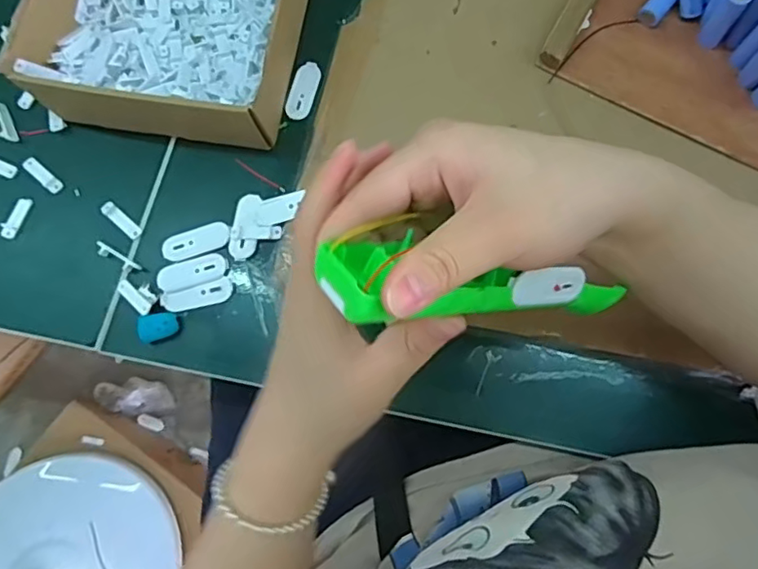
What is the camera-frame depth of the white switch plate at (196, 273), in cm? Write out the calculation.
Edges: (156, 283), (227, 263)
Actual size across the view ≈ 5.4 cm
Size in the image = √((227 - 156)² + (283 - 263)²) = 74 px
Focal length ≈ 580 px
Distance = focal length × actual size / size in the image = 580 × 5.4 / 74 = 42.3 cm
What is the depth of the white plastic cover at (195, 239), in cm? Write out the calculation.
Edges: (161, 253), (230, 231)
Actual size across the view ≈ 5.4 cm
Size in the image = √((230 - 161)² + (253 - 231)²) = 72 px
Distance = focal length × actual size / size in the image = 580 × 5.4 / 72 = 43.5 cm
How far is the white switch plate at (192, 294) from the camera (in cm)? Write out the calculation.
Edges: (161, 305), (233, 284)
Actual size across the view ≈ 5.4 cm
Size in the image = √((233 - 161)² + (305 - 284)²) = 75 px
Distance = focal length × actual size / size in the image = 580 × 5.4 / 75 = 41.8 cm
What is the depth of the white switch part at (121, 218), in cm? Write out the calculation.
Edges: (102, 204), (139, 237)
Actual size across the view ≈ 3.7 cm
Size in the image = √((139 - 102)² + (237 - 204)²) = 50 px
Distance = focal length × actual size / size in the image = 580 × 3.7 / 50 = 42.9 cm
